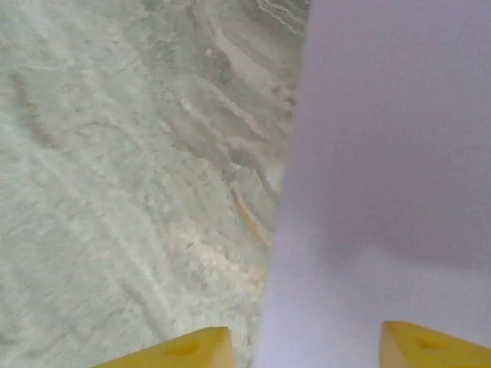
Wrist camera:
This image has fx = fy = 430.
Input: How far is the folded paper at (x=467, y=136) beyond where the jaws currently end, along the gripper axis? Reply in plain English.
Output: Something like 2.0 in.
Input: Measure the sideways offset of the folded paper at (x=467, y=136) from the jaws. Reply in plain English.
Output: Something like 1.9 in right.
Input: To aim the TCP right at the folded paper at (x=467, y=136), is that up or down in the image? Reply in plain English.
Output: The answer is up.
